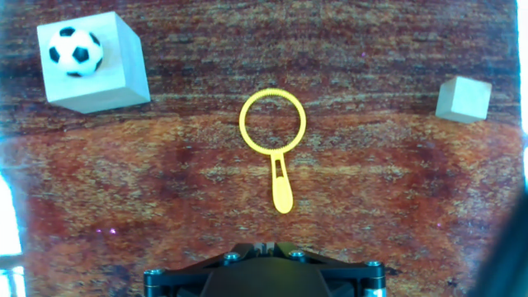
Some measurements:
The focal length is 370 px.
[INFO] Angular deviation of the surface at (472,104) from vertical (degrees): 87
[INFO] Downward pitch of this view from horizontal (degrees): 86
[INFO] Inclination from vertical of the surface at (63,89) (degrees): 80
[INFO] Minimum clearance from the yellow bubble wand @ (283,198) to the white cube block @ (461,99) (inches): 5
